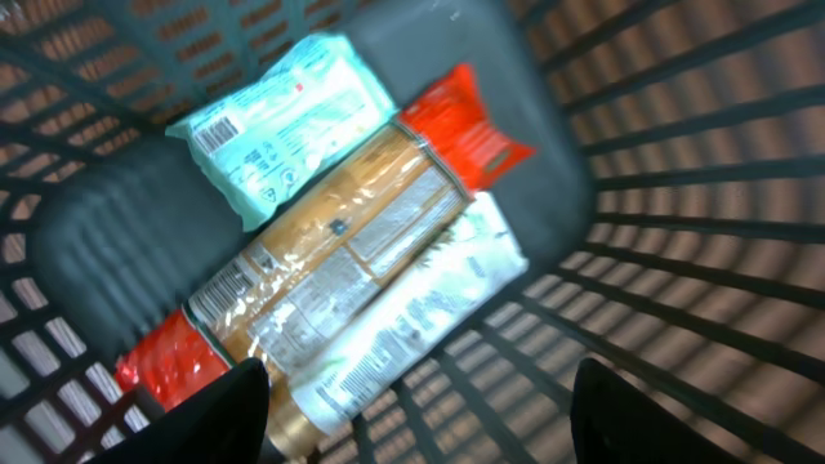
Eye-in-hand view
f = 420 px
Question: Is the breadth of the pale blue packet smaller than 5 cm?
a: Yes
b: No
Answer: b: No

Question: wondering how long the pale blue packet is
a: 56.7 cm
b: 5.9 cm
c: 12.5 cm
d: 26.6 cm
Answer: c: 12.5 cm

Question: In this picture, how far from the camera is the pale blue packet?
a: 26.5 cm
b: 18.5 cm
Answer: a: 26.5 cm

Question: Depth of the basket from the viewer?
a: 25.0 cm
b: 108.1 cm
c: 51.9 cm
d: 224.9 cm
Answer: a: 25.0 cm

